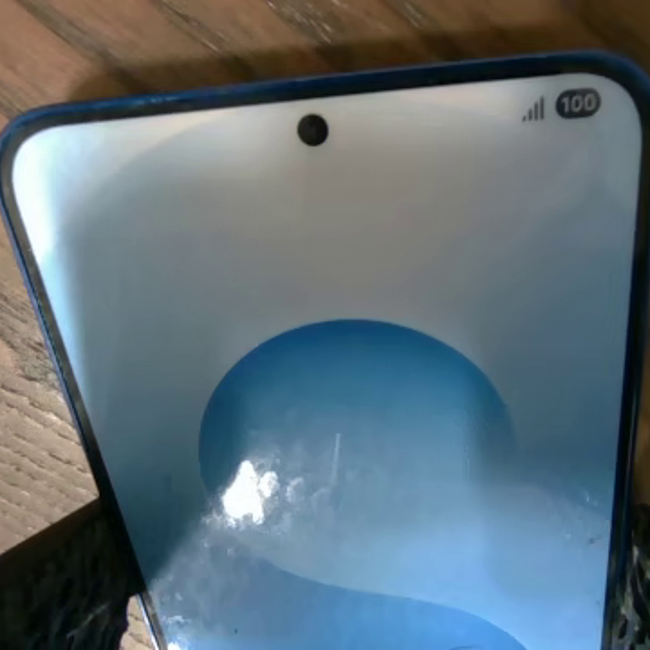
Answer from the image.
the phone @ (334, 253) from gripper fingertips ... 4.9 cm
